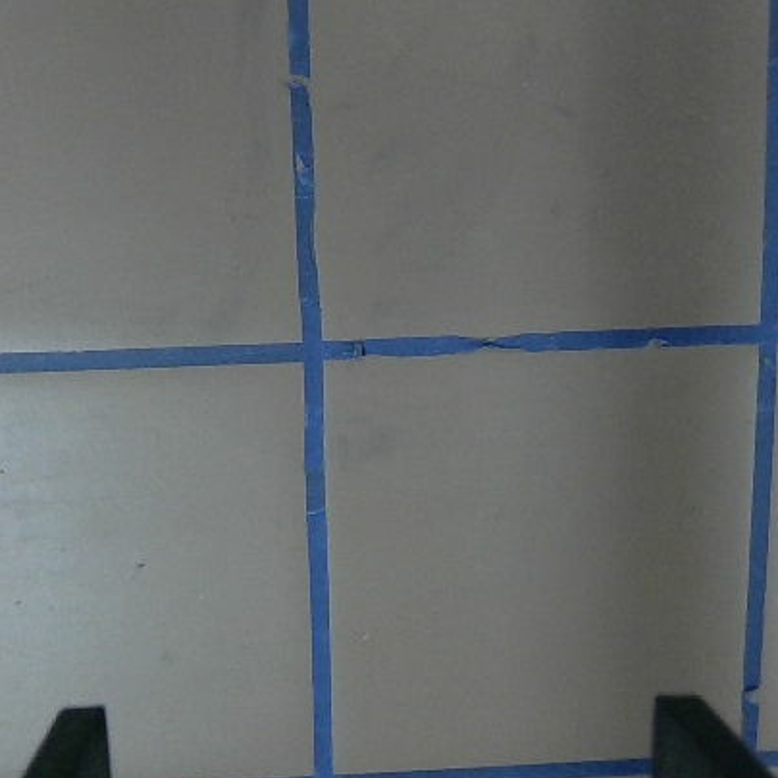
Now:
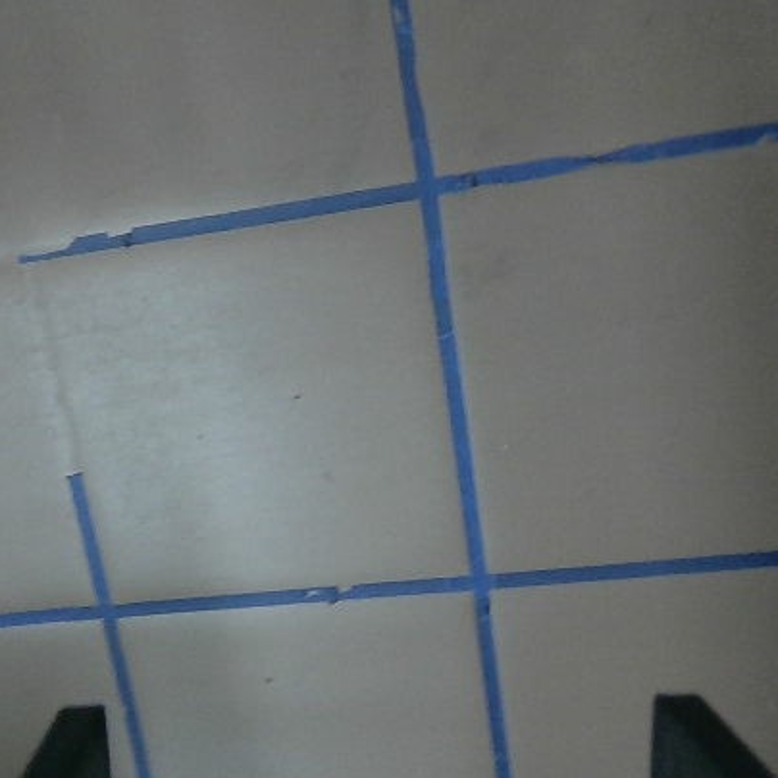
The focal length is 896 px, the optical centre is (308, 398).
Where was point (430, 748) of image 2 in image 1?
out of view
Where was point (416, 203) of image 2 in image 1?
[299, 365]
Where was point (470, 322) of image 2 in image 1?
[344, 499]
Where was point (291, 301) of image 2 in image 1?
[147, 457]
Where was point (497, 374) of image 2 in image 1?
[367, 557]
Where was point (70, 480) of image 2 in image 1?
out of view
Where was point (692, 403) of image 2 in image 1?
[562, 603]
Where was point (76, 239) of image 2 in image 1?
out of view
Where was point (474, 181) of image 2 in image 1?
[362, 351]
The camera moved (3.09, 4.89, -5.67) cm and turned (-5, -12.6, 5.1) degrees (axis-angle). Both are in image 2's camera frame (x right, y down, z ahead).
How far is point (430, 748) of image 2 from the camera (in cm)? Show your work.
Same point in image 1: out of view, so can't triangulate
Estimated depth ≈ 57.7 cm
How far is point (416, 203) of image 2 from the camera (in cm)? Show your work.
Same point in image 1: (299, 365)
Lens distortion: small
With the camera's turn undone = (299, 365) rotated by (5, 12.6, -5.1) degrees = (493, 276)
Shift in x = 493 − 416 = 77 px
Pixels from centre = 493 − 308 = 185 px
Depth = (focal length × move right − pixels from centre × move ahead) ÷ shift = (896 × 3.09 − 185 × (-5.67)) ÷ 77 = (2768.64 − (-1048.95)) ÷ 77 = 3817.59 ÷ 77 = 49.6 cm
